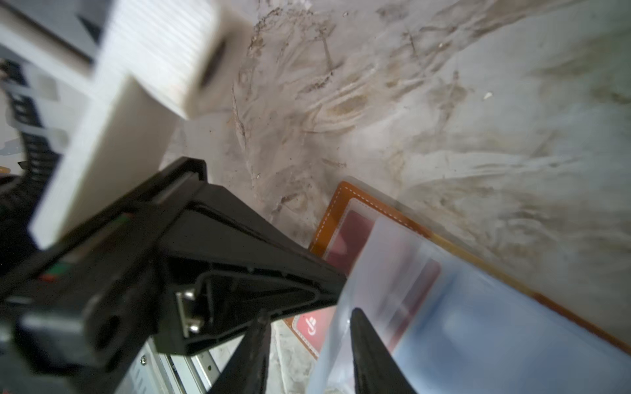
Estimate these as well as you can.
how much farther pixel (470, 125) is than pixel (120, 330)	5 centimetres.
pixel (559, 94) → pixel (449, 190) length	6 centimetres.
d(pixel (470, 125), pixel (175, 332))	16 centimetres.
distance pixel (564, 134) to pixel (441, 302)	9 centimetres.
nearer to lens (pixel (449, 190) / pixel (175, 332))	Pixel (175, 332).
